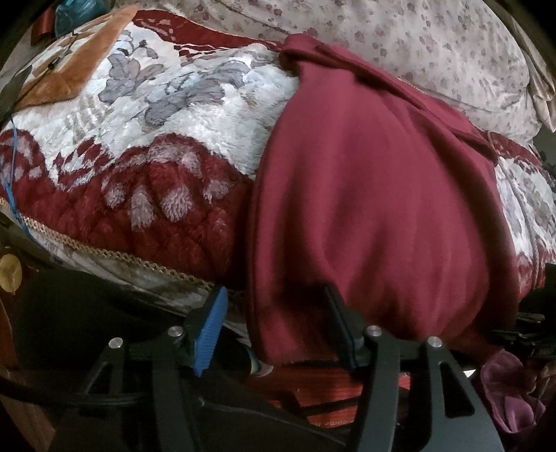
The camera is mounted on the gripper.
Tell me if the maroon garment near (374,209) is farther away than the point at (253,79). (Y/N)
N.
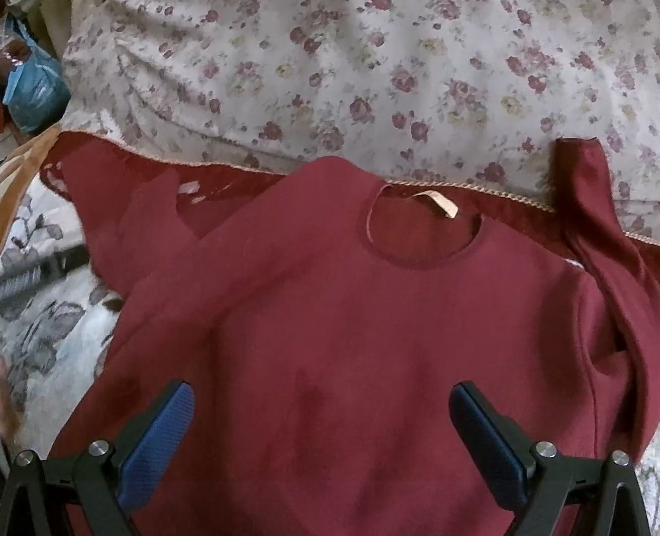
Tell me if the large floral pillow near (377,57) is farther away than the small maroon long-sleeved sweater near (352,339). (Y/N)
Y.
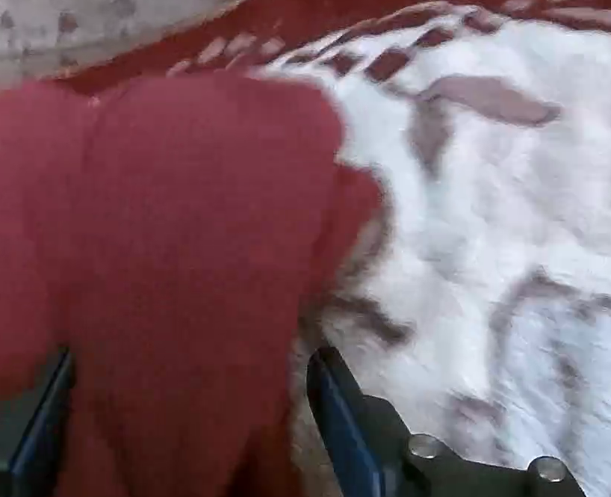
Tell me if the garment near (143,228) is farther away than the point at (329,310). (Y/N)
N.
